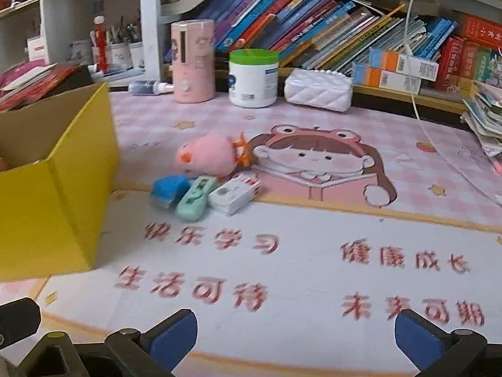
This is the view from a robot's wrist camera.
**If the pink cylinder at [193, 61] and the white quilted pouch at [317, 90] swapped places, on which side of the pink cylinder at [193, 61] would the white quilted pouch at [317, 90] then be in the image, right or left?**
left

**Two boxes are each made to snugly fit one item, the white quilted pouch at [317, 90] or the white packet at [235, 194]. Which box is made for the white packet at [235, 194], the bigger box or the smaller box?**
the smaller box

**To make the white quilted pouch at [317, 90]'s bounding box enclose the white packet at [235, 194] as well, do you extend it on the left or right side?**
left

**If a cord tied at the lens exactly reached the pink plush toy at [206, 154], would it be too short for the pink cylinder at [193, 61]?**
yes

